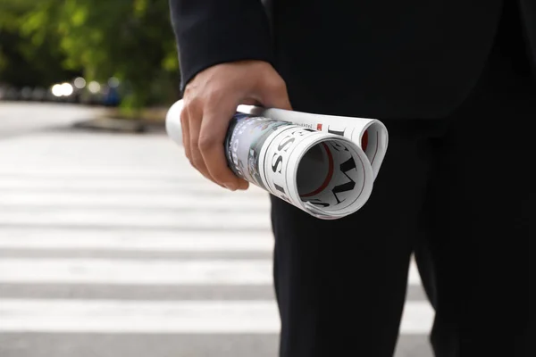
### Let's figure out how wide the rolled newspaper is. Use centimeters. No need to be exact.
8 cm

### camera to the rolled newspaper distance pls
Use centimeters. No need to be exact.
87 cm

